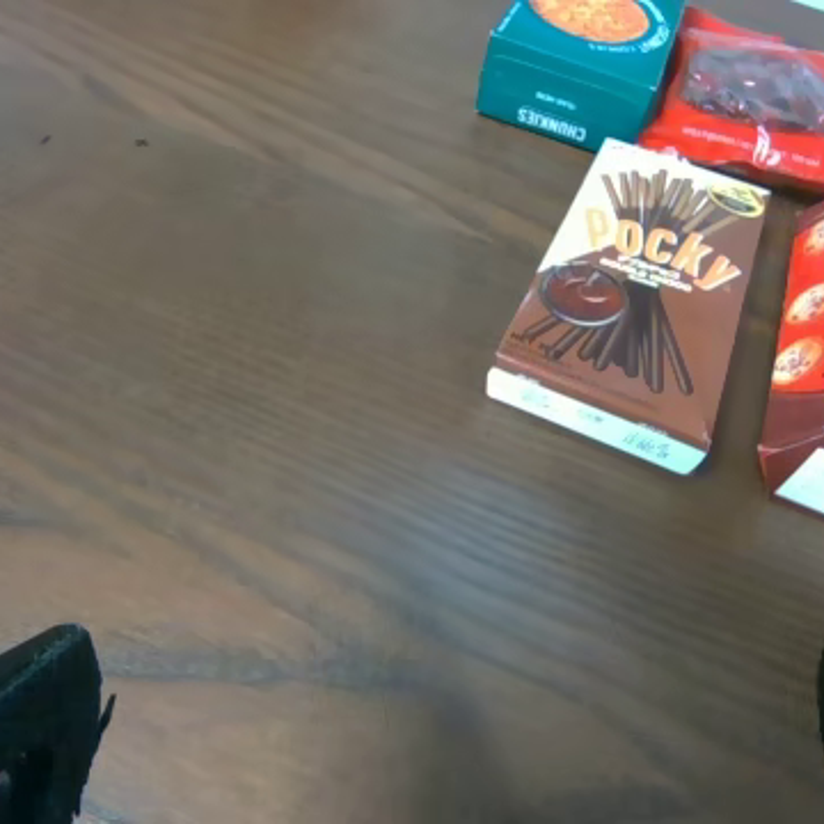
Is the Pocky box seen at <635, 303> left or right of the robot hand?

In this image, the Pocky box seen at <635, 303> sits on the gripper's right.

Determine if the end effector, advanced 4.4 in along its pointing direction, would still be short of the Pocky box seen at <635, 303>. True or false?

true

